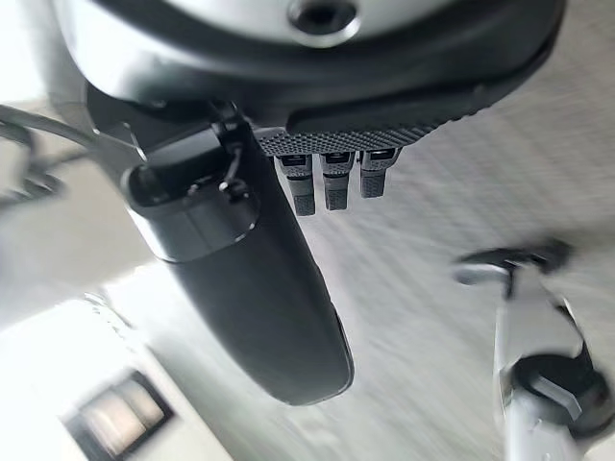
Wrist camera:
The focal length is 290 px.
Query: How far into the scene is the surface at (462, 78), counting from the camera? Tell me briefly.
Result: Looks like 5.2 cm.
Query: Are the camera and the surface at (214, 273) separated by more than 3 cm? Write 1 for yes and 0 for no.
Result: 1
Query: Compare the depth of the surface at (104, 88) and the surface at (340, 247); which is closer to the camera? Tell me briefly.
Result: The closer one is the surface at (104, 88).
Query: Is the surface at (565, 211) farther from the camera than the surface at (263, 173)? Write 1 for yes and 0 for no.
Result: 1
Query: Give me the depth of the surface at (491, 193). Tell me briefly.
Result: The depth is 59.7 cm.
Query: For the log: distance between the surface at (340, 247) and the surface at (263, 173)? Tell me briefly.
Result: ~82.6 cm
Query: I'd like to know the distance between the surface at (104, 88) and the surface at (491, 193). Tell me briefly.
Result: Roughly 68.8 cm.
